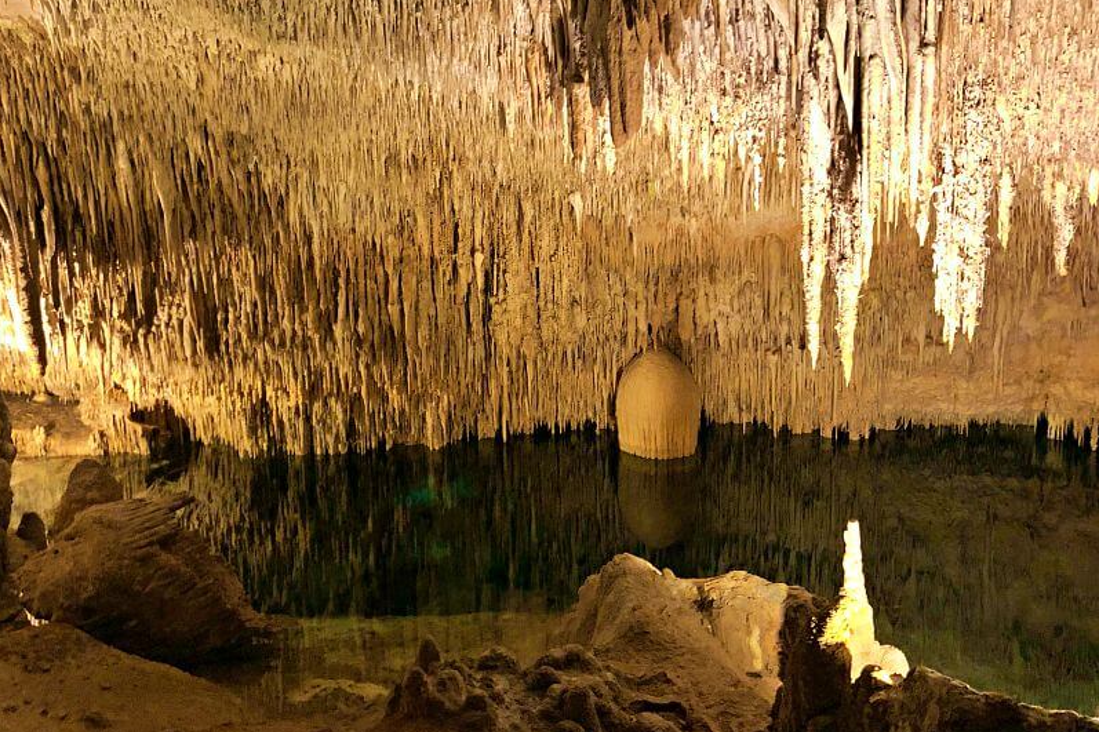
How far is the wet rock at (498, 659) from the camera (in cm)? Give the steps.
Edge pixels: (475, 662), (521, 668)
Physical size ≈ 23.1 cm
Size in the image = √((521 - 475)² + (668 - 662)²) = 46 px
Focal length ≈ 850 px
Depth = focal length × physical size / size in the image = 850 × 23.1 / 46 = 426.8 cm
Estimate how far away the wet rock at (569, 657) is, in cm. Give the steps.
Edge pixels: (533, 665), (598, 666)
Physical size ≈ 32.0 cm
Size in the image = √((598 - 533)² + (666 - 665)²) = 65 px
Depth = focal length × physical size / size in the image = 850 × 32.0 / 65 = 418.5 cm
